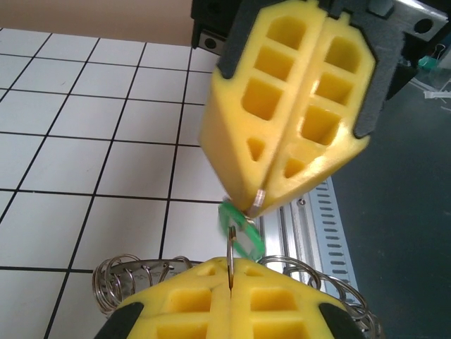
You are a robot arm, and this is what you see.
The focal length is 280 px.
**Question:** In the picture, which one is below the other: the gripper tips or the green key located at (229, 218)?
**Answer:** the gripper tips

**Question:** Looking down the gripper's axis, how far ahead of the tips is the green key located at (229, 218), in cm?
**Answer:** about 1.2 centimetres

